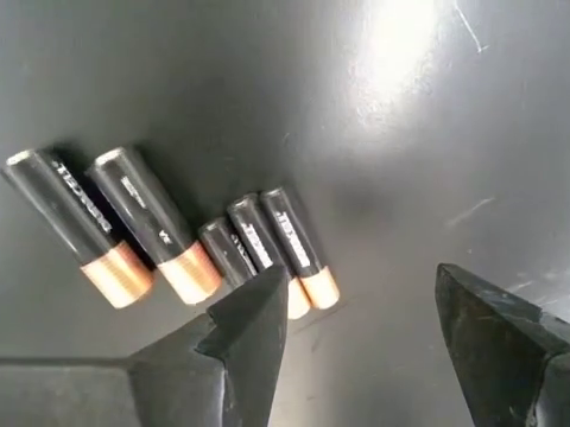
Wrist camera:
> If I drag the Duracell battery at [36, 171] straight away from the dark battery at [284, 211], which way does it move in the image, left or right?
[A] left
[B] right
A
> Which way should the camera pan to bring the Duracell battery at [36, 171] to the centre of the view, left or right?
[A] left
[B] right
A
